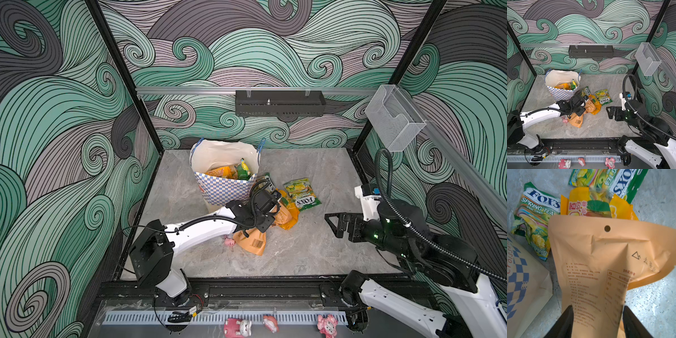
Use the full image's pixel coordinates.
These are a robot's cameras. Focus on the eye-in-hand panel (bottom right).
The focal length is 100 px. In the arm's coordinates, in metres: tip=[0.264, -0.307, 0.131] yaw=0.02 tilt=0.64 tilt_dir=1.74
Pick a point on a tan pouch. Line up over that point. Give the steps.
Tan pouch: pixel (610, 255)
Going straight down, the gripper lands at: (603, 288)
Gap right in the image ~ 0.015 m
Gap up in the image ~ 0.052 m
Image right, in the arm's axes = (cos(yaw), sin(yaw)) = (cos(0.02), sin(0.02)) = (1.000, 0.020)
Image up, in the arm's axes = (-sin(yaw), cos(yaw)) = (-0.020, 1.000)
Move = gap right * image right + gap up * image up = 0.015 * (1.000, 0.020) + 0.052 * (-0.020, 1.000) = (0.014, 0.052) m
Target = tip + move = (0.264, -0.307) + (0.014, 0.052) = (0.278, -0.255) m
Length of the move = sqrt(0.014**2 + 0.052**2) = 0.054 m
Lined up before the move (within 0.02 m)? 0.054 >= 0.02, so no
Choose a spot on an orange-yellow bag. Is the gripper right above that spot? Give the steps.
Orange-yellow bag: pixel (579, 201)
Going straight down, the gripper lands at: (603, 288)
Gap right in the image ~ -0.037 m
Gap up in the image ~ 0.156 m
Image right, in the arm's axes = (cos(yaw), sin(yaw)) = (cos(0.02), sin(0.02)) = (1.000, 0.020)
Image up, in the arm's axes = (-sin(yaw), cos(yaw)) = (-0.020, 1.000)
Move = gap right * image right + gap up * image up = -0.037 * (1.000, 0.020) + 0.156 * (-0.020, 1.000) = (-0.040, 0.155) m
Target = tip + move = (0.264, -0.307) + (-0.040, 0.155) = (0.224, -0.152) m
Length of the move = sqrt((-0.040)**2 + 0.155**2) = 0.160 m
Lined up (within 0.02 m)? 0.160 >= 0.02, so no
